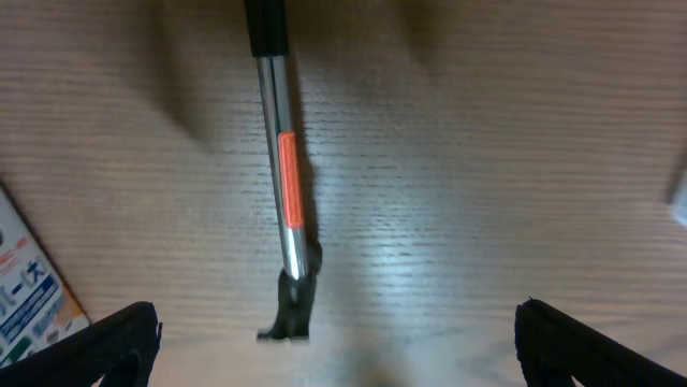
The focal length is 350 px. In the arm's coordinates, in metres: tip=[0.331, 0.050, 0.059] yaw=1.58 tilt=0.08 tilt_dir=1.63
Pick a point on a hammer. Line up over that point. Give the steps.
Hammer: pixel (287, 204)
Where the gripper would land: (332, 201)
Offset right in the image ≈ -0.018 m
Offset up in the image ≈ 0.015 m
Image right, in the arm's axes = (cos(yaw), sin(yaw)) = (cos(1.58), sin(1.58)) = (-0.009, 1.000)
Image up, in the arm's axes = (-sin(yaw), cos(yaw)) = (-1.000, -0.009)
Move = offset right × image right + offset up × image up = -0.018 × (-0.009, 1.000) + 0.015 × (-1.000, -0.009) = (-0.015, -0.018) m
Target = tip + move = (0.331, 0.050) + (-0.015, -0.018) = (0.316, 0.032) m
Length of the move = √((-0.015)² + (-0.018)²) = 0.023 m
Already lined up (within 0.02 m)? 0.023 ≥ 0.02, so no
